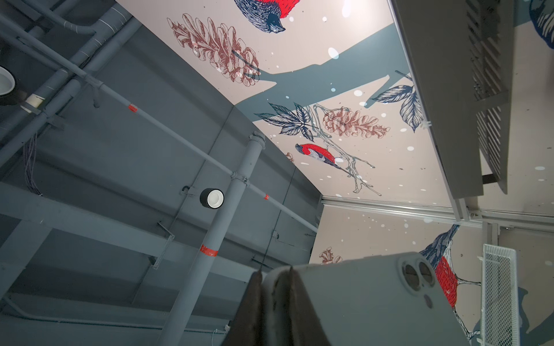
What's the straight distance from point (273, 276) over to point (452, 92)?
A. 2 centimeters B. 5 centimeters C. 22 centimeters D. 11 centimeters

C.

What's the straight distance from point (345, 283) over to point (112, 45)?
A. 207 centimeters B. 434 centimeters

A.

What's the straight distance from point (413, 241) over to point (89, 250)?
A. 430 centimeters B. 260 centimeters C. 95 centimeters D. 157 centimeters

B.

